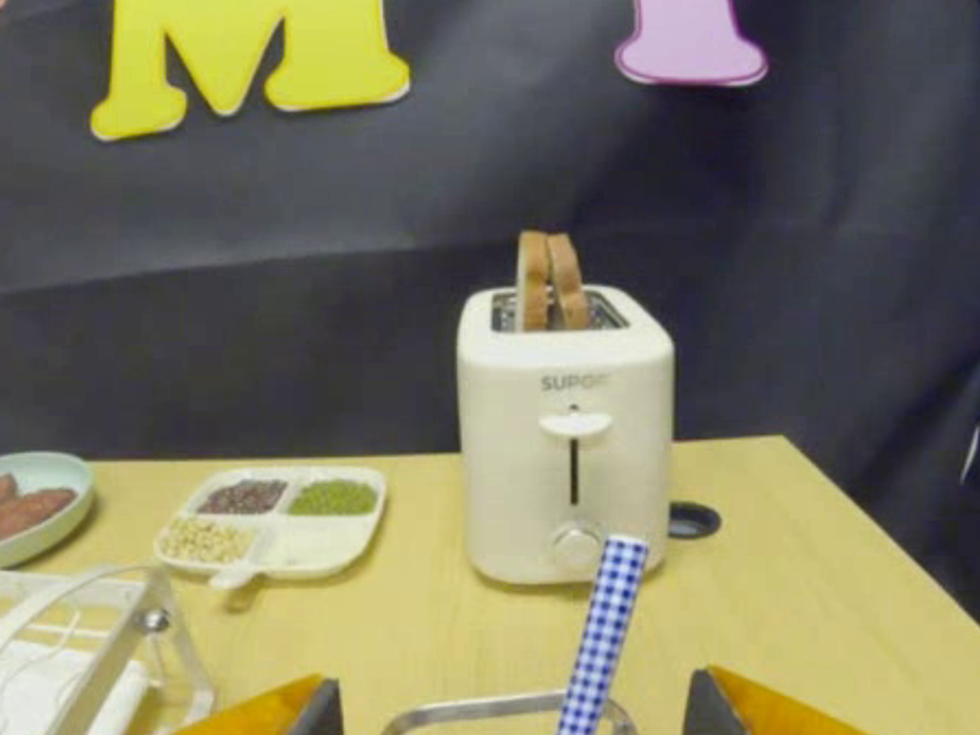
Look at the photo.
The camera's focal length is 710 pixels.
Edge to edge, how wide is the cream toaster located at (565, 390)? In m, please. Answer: 0.111 metres
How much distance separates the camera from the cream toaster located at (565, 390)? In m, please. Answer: 0.350 metres
